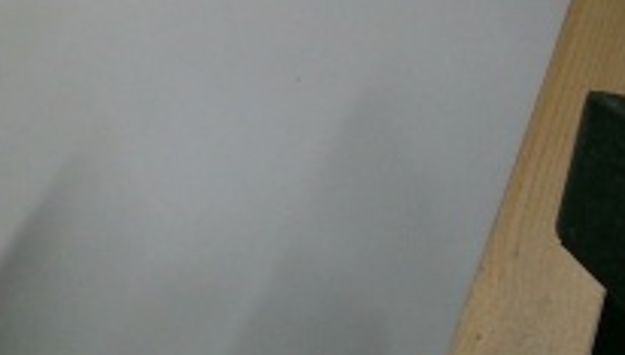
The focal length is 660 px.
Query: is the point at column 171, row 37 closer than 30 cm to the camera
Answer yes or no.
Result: Yes
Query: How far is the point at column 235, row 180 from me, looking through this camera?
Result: Approx. 13.1 cm
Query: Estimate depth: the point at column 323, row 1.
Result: Approx. 15.8 cm
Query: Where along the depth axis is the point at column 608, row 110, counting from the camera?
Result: Approx. 9.3 cm
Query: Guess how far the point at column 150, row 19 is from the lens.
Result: Approx. 14.3 cm
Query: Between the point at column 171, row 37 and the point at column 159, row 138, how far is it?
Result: Approx. 2.6 cm
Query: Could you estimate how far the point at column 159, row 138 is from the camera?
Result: Approx. 13.1 cm
